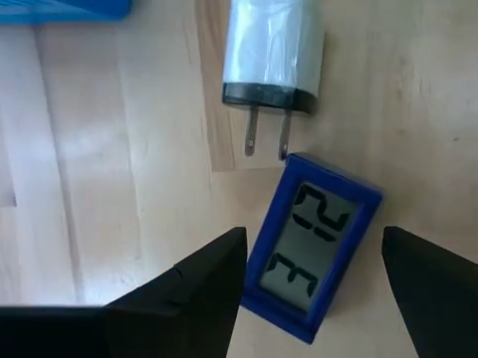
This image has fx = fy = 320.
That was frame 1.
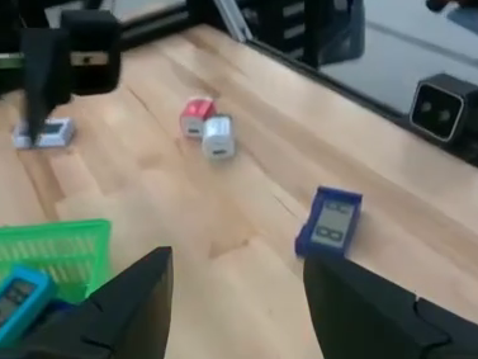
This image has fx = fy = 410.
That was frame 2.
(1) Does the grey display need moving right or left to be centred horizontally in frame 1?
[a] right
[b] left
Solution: [b]
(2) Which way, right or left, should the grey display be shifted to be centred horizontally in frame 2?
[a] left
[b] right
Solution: [a]
